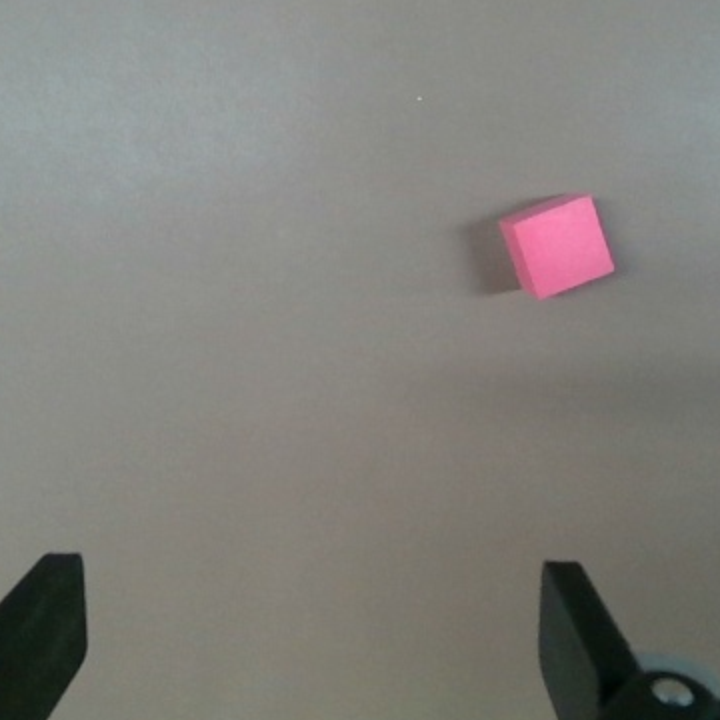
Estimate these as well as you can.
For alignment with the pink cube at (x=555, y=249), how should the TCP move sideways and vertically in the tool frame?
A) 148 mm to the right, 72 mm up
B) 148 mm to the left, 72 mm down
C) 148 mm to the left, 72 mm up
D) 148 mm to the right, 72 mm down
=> A) 148 mm to the right, 72 mm up
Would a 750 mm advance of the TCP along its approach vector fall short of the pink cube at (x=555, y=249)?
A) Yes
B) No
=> B) No
